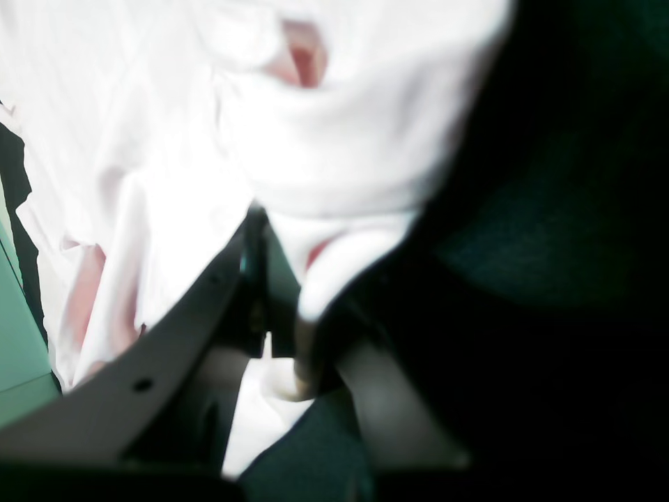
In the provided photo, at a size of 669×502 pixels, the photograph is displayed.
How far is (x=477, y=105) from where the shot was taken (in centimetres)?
7.5

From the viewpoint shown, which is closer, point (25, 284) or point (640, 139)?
point (640, 139)

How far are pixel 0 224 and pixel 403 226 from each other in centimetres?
80.3

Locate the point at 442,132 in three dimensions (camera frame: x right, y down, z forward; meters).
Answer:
(0.021, -0.023, 0.077)

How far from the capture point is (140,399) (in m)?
0.05

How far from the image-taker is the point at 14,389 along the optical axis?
0.59m

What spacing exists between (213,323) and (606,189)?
74 millimetres

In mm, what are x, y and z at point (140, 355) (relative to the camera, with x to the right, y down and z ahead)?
(-32, 17, 60)

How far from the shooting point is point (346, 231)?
3.44 inches

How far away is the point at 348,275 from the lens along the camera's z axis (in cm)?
8.5

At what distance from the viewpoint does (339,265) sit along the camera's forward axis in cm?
8.6

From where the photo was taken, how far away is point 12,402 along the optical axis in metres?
0.58

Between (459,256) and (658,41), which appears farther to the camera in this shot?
(459,256)

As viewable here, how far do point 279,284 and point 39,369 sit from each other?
0.76 metres

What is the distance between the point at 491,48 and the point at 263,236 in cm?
6.0

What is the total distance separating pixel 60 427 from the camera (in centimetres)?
4.6
